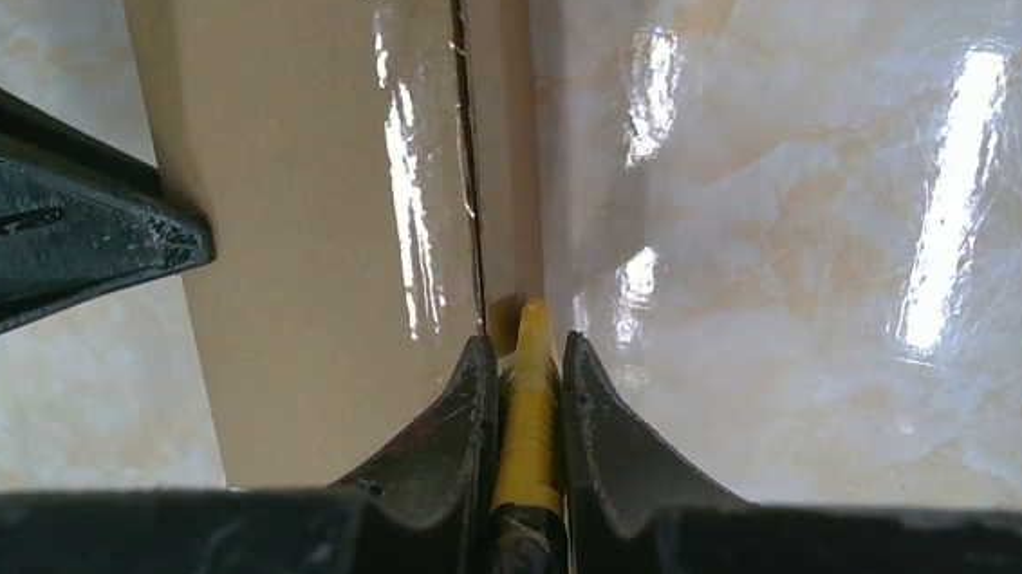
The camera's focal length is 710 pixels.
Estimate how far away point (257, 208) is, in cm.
18.6
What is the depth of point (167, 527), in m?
0.034
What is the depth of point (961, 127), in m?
0.180
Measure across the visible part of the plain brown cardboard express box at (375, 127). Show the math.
Actual size ≈ 10.3 cm
Edges: (161, 173), (532, 95)
Apparent size = √((532 - 161)² + (173 - 95)²) = 379 px
